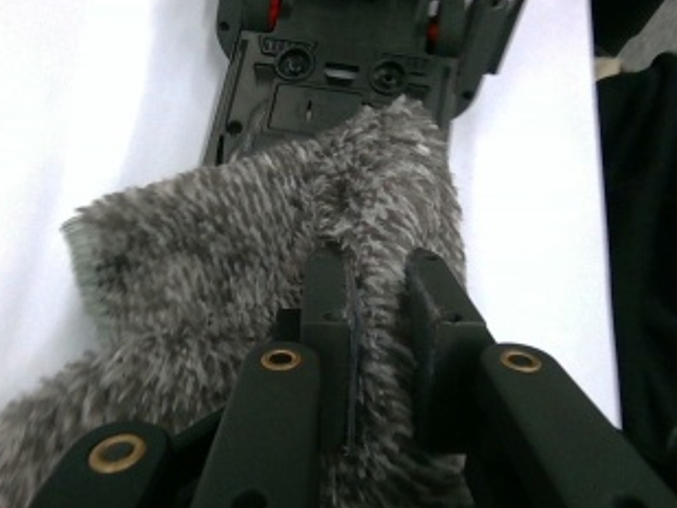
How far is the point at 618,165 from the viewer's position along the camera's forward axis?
272mm

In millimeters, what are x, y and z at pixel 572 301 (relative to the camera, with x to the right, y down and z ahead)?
(82, 17, 168)

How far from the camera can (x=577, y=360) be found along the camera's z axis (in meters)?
0.16

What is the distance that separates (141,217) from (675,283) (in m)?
0.25

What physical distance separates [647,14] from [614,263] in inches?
12.10

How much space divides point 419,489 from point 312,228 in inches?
2.10

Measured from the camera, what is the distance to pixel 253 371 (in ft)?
0.22

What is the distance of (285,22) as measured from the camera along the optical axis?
0.15 metres

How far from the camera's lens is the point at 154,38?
0.556 feet

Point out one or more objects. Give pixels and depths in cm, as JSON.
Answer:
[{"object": "cloth", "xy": [237, 261], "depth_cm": 10.8}]

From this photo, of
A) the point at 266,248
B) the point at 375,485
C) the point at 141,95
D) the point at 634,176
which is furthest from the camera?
the point at 634,176

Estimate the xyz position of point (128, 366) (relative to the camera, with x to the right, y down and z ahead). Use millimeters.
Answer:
(-44, 24, 98)

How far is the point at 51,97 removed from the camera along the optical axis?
15.8cm

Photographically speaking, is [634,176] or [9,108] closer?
[9,108]

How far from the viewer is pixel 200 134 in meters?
0.16

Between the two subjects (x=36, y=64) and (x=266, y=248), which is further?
(x=36, y=64)

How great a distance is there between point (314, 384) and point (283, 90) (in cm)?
10.3

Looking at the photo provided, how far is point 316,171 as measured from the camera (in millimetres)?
105
